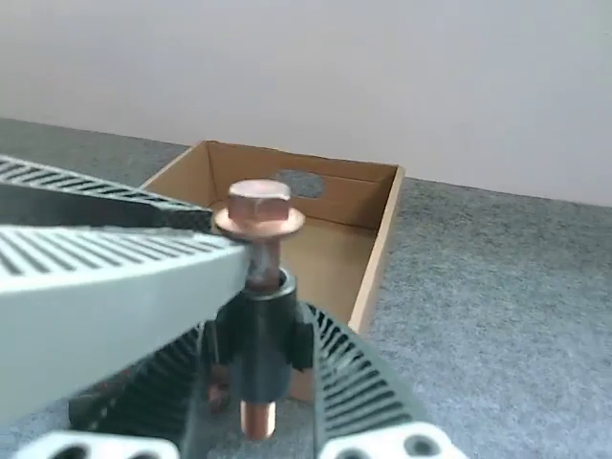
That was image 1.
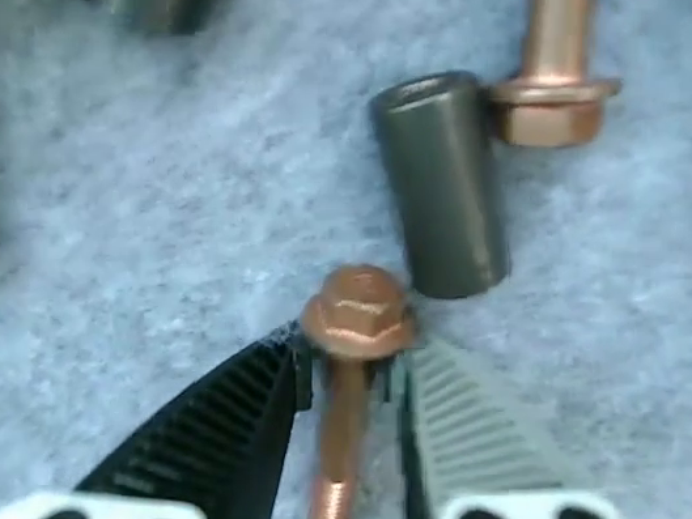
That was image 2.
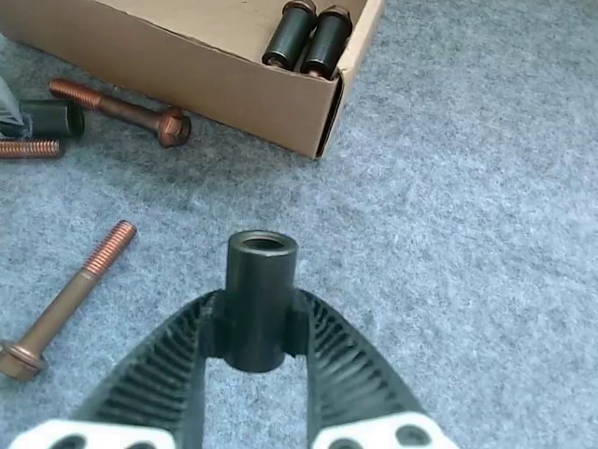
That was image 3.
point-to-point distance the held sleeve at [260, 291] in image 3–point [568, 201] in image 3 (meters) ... 0.198
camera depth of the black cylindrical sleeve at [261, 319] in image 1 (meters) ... 0.109
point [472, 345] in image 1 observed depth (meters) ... 0.296
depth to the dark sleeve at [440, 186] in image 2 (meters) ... 0.089
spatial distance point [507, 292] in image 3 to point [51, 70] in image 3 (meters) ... 0.270
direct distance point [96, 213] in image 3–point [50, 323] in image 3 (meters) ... 0.057
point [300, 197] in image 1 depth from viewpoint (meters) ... 0.402
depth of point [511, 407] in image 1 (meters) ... 0.258
